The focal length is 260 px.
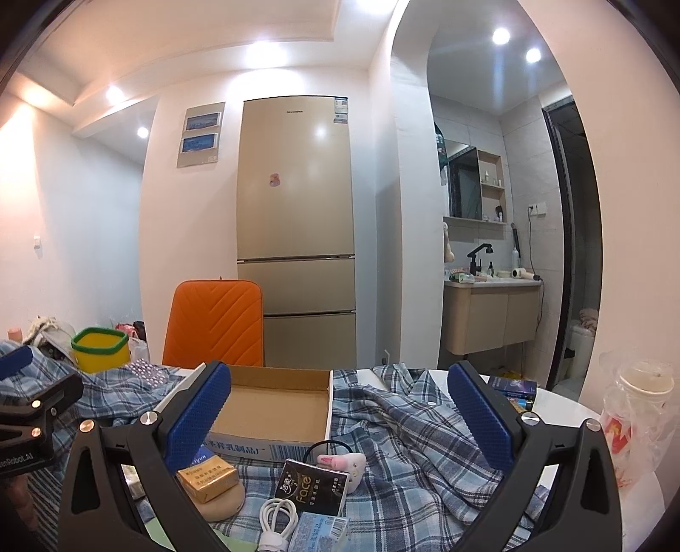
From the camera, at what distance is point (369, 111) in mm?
1560

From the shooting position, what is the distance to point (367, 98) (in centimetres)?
154.4

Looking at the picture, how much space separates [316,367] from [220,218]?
109.9cm

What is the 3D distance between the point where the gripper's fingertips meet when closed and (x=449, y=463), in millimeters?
210

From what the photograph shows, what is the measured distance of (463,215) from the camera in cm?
165.7

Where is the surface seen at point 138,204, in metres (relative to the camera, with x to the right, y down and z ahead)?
(-2.711, -1.102, 2.621)

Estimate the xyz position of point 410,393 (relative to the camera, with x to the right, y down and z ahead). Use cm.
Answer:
(11.6, 17.7, 39.3)

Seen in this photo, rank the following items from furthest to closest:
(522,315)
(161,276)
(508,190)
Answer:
(508,190) → (161,276) → (522,315)

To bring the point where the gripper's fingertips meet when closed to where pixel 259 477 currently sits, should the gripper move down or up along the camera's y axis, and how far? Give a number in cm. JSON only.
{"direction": "down", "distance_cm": 17.0}

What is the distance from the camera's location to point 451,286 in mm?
1346

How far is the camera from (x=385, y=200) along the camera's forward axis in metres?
1.458

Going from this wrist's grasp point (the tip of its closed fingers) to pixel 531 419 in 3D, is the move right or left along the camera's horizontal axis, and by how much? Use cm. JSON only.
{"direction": "right", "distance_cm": 5.9}

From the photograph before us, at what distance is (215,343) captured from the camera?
0.689 metres

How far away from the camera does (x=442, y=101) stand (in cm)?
160.7

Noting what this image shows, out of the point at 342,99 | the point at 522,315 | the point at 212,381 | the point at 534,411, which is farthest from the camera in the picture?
the point at 522,315

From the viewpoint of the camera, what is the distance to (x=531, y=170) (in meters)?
1.472

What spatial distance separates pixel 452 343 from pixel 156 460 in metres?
1.542

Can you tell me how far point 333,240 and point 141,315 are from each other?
10.252 ft

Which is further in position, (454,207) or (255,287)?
(454,207)

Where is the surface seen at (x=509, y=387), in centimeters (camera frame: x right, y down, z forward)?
(29.2, 17.4, 35.7)

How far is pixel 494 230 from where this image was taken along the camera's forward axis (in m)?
1.759

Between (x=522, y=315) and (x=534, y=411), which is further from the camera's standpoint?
(x=522, y=315)

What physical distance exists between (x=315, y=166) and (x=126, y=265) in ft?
9.831

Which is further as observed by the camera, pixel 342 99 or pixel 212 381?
pixel 342 99

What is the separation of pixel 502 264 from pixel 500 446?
2135mm

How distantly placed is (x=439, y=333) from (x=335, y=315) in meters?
0.589

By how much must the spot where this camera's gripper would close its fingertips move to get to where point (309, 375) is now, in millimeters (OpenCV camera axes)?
(-52, 113, 293)
